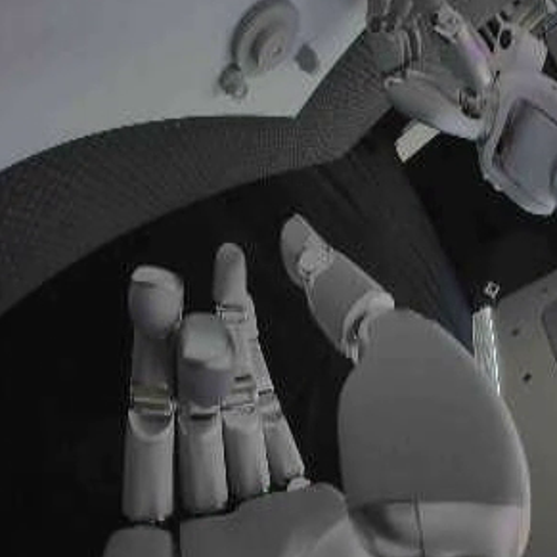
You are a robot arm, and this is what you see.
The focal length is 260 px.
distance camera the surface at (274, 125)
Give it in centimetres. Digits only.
34.3

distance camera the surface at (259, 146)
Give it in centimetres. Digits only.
36.4

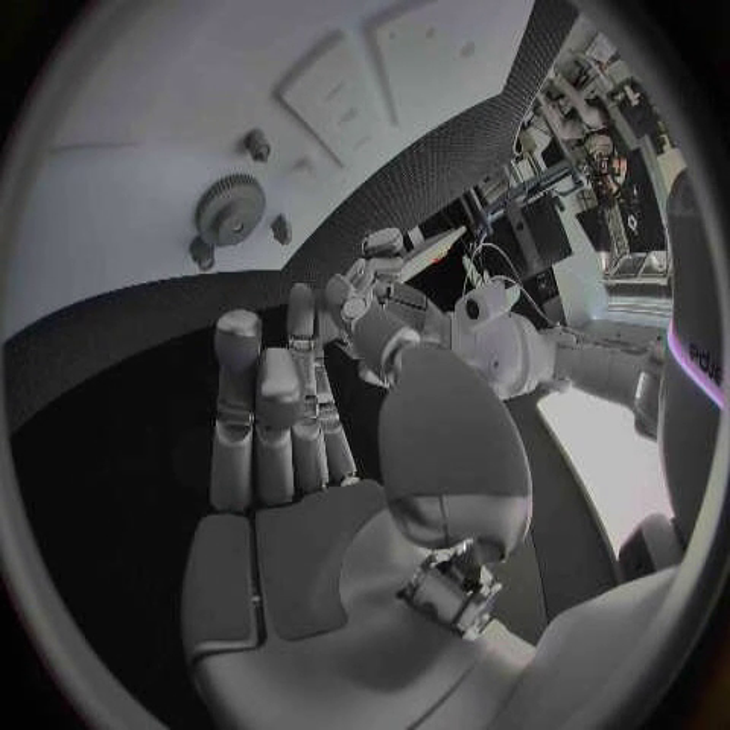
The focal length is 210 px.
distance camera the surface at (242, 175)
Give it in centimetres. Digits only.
11.4

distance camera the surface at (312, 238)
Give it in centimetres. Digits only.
28.9

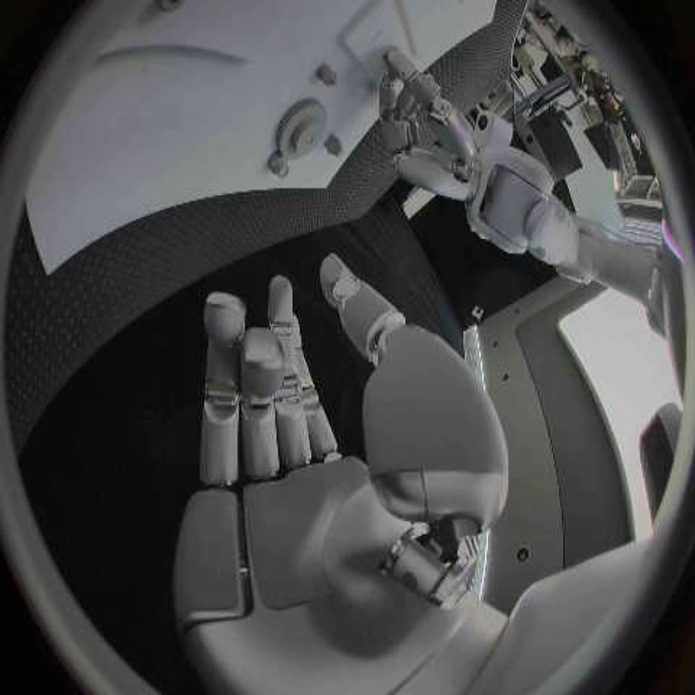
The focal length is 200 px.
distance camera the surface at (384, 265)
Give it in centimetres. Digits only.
194.9

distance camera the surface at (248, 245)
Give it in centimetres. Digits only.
28.7

